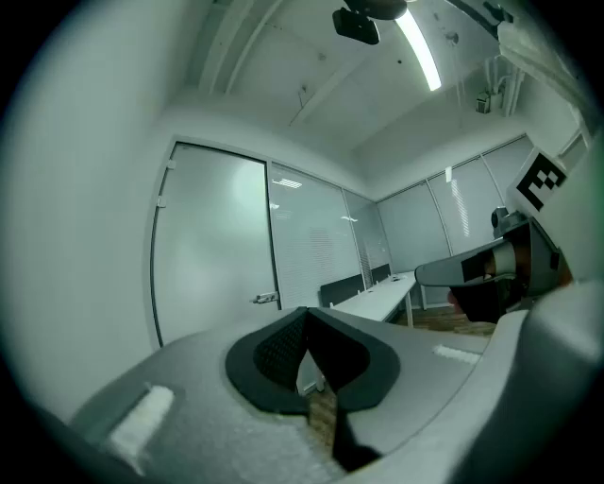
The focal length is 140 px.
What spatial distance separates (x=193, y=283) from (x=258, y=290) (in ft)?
1.455

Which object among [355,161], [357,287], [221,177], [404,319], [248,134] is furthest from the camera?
[355,161]

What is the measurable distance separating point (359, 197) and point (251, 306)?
2.394 meters

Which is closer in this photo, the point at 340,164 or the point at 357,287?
the point at 357,287

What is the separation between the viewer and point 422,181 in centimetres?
206.4

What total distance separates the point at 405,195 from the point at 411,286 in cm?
189.6

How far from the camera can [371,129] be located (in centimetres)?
251.4

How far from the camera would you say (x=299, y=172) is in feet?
5.328

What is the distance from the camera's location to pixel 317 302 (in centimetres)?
128.1

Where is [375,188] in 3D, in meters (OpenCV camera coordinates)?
(1.581, -1.137, 2.839)

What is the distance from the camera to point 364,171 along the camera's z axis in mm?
3014

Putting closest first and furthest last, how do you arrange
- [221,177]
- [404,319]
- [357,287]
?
[221,177], [357,287], [404,319]

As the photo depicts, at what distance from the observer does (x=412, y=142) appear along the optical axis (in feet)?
6.913

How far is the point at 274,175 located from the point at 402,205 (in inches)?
97.40

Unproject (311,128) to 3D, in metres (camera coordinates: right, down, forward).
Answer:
(0.157, -2.033, 2.188)

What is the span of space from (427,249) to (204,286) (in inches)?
122.77

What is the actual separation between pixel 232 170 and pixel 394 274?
2.941 metres

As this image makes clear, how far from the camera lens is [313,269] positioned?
1366 mm

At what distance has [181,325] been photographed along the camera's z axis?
62.1cm

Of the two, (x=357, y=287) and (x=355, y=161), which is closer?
(x=357, y=287)

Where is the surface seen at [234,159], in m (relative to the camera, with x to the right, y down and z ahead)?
(-0.635, -0.749, 1.140)

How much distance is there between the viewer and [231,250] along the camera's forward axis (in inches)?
37.60
